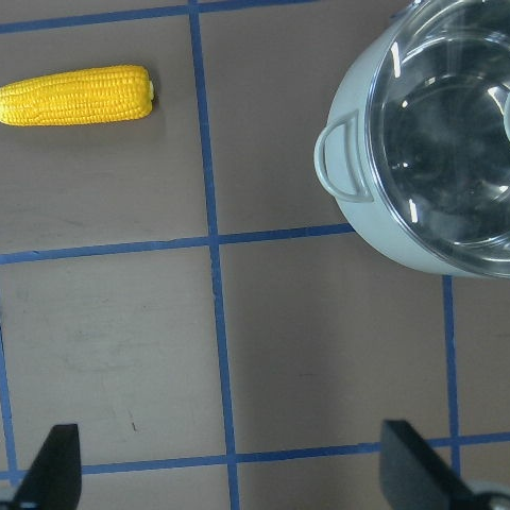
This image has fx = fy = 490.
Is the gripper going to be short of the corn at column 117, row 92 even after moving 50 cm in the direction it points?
no
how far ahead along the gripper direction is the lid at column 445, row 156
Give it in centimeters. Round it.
30 cm
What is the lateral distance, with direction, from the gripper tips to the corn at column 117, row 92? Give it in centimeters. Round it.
8 cm to the left
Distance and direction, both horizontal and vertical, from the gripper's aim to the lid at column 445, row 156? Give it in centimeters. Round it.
23 cm to the right, then 12 cm up
